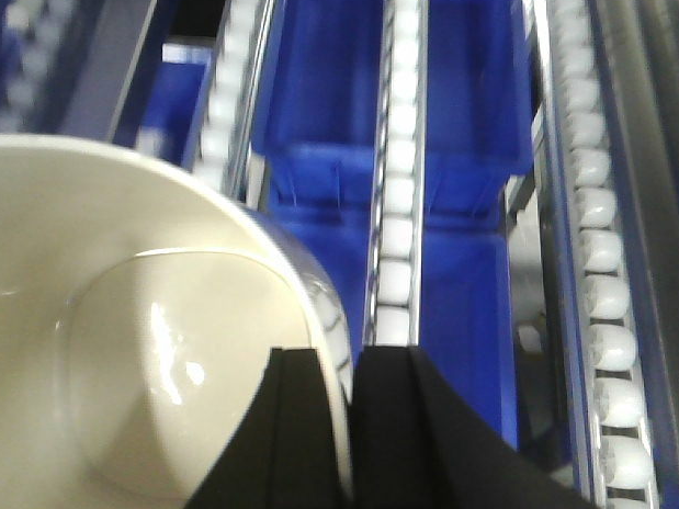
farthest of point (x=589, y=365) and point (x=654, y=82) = Point (x=654, y=82).
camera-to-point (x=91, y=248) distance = 16.3 cm.
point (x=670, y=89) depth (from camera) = 44.5 cm.
